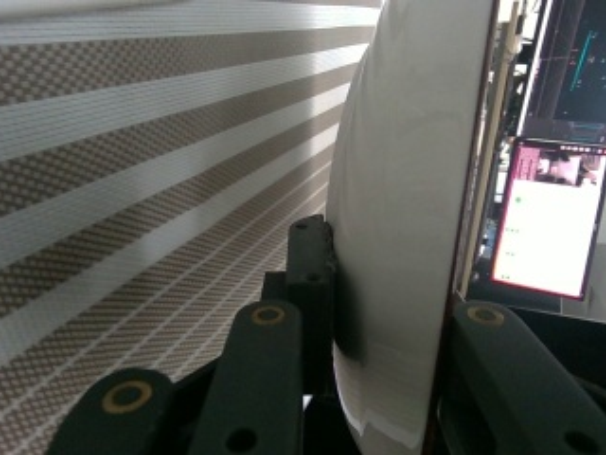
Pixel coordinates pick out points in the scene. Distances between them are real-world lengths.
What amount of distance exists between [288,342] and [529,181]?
178.5cm

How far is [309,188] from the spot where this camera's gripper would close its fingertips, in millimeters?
136

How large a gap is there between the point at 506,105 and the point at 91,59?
165.3 centimetres

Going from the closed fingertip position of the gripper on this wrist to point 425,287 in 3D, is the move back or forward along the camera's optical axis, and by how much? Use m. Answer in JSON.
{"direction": "back", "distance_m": 0.041}

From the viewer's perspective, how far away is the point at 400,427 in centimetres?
7.9

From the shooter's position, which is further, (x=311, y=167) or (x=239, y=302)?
(x=311, y=167)

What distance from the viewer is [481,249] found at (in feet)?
5.474

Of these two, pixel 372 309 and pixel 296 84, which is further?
pixel 296 84

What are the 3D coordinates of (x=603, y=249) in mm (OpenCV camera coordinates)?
(3038, 220, 4062)

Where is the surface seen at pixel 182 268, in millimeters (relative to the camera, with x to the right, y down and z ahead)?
(-44, 15, 152)

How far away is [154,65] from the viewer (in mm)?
122

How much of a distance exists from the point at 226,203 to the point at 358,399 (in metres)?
0.105

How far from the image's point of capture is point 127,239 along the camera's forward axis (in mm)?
126

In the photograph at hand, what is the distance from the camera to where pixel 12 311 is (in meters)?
0.098

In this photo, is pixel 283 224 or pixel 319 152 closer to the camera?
pixel 283 224

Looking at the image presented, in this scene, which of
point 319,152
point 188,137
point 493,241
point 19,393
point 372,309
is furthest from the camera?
point 493,241

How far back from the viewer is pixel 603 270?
13.435 ft

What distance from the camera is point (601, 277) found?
4102mm

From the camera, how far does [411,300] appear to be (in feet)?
0.238

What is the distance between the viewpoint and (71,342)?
0.114m

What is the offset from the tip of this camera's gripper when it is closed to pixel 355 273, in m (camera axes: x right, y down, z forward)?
(-0.001, 0.003, -0.029)

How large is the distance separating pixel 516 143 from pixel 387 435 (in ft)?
5.776

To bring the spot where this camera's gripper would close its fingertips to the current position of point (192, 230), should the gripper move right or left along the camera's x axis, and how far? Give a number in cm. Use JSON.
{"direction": "left", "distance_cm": 5.2}

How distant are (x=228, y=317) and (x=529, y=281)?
1725 millimetres

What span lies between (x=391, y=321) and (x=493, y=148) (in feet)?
4.743

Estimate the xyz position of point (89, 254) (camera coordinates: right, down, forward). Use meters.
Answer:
(-0.059, 0.008, 0.115)

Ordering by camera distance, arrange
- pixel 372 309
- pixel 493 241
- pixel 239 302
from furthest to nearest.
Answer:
1. pixel 493 241
2. pixel 239 302
3. pixel 372 309
